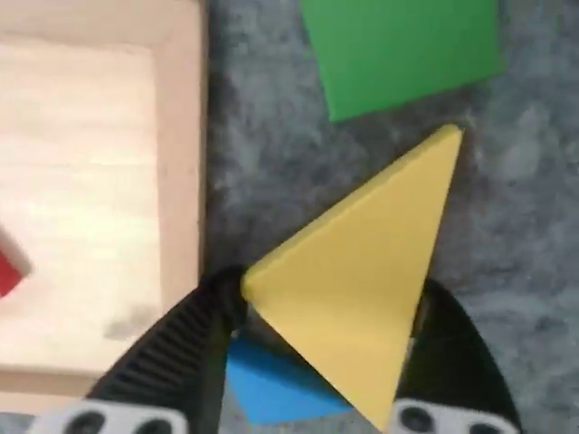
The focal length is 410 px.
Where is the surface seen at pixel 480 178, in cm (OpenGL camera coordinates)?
(5.6, 1.0, -11.8)

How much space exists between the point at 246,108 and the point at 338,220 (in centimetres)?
4.0

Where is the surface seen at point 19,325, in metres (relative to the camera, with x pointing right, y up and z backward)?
(-0.092, -0.039, -0.143)

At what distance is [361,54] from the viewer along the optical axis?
96 millimetres

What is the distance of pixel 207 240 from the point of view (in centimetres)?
13.1

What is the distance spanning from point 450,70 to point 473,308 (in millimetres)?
80

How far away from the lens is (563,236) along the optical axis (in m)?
0.124

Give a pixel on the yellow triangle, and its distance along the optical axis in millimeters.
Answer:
[362,272], 113 millimeters

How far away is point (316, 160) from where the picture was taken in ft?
0.388

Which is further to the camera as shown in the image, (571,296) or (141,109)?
(571,296)

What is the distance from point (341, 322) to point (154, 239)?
0.204 feet

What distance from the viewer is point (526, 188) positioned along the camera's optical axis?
0.390 feet

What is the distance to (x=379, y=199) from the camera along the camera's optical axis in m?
0.109

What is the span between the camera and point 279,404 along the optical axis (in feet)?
0.480

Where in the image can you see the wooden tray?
(182, 136)

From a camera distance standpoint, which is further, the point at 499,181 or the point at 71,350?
the point at 71,350

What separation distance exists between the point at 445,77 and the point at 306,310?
7.1 cm

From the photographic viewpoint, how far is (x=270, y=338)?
0.148 meters
